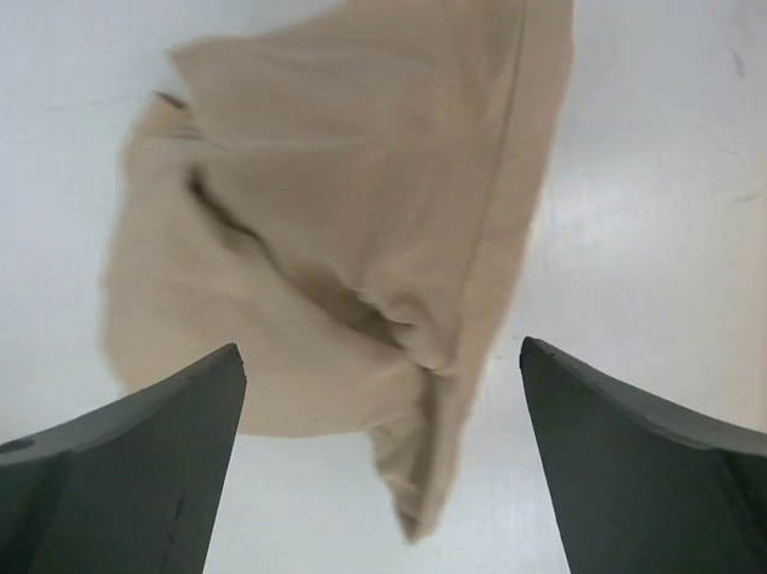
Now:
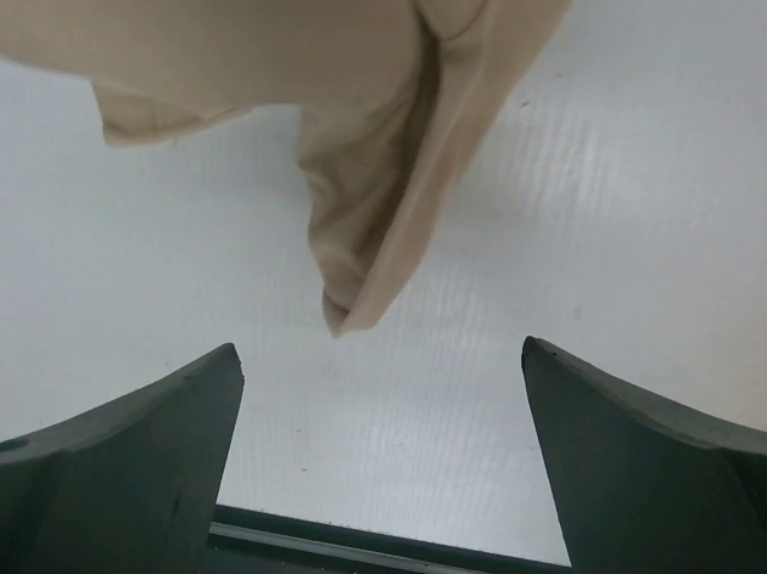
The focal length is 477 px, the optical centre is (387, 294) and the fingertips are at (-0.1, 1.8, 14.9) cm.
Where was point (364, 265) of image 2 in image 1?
[420, 488]
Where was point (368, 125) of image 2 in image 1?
[399, 396]
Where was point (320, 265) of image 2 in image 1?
[388, 484]
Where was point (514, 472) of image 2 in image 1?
out of view
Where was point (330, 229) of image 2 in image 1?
[391, 463]
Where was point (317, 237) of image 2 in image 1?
[382, 469]
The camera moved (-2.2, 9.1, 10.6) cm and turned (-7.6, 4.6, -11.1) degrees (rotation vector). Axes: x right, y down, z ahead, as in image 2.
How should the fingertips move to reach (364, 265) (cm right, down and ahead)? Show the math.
Match in image 1: (420, 488)
Lens distortion: small
Corrected for the turn = (420, 488) rotated by (7.6, -4.6, 11.1) degrees = (351, 417)
Disparity in y = 417 - 265 = 152 px
Pixels from centre = 417 - 294 = 123 px
Depth = (focal length * move down - pixels from centre * move ahead) / disparity = (477 * 9.1 - 123 * 10.6) / 152 = (4340.7 - 1303.8) / 152 = 3036.9 / 152 = 20.0 cm
Right of the camera = (x - centre x) * depth / focal length = (364 - 387) * 20.0 / 477 = -1.0 cm
Down from the camera = (y - centre y) * depth / focal length = (265 - 294) * 20.0 / 477 = -1.2 cm
From the fingertips = (right, down, depth) - fingertips = (-1.0, -1.2, 20.0) - (-0.1, 1.8, 14.9) = (-0.9, -3.0, 5.1) cm
Between the fingers? no
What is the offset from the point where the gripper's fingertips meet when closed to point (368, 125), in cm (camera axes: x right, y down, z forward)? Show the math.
Match in image 1: (399, 396)
Lens distortion: small
Corrected for the turn = (399, 396) rotated by (7.6, -4.6, 11.1) degrees = (347, 329)
Disparity in y = 329 - 125 = 204 px
Pixels from centre = 329 - 294 = 35 px
Depth = (focal length * move down - pixels from centre * move ahead) / disparity = (477 * 9.1 - 35 * 10.6) / 204 = (4340.7 - 371) / 204 = 3969.7 / 204 = 19.5 cm
Right of the camera = (x - centre x) * depth / focal length = (368 - 387) * 19.5 / 477 = -0.8 cm
Down from the camera = (y - centre y) * depth / focal length = (125 - 294) * 19.5 / 477 = -6.9 cm
From the fingertips = (right, down, depth) - fingertips = (-0.8, -6.9, 19.5) - (-0.1, 1.8, 14.9) = (-0.7, -8.7, 4.6) cm
Between the fingers? no
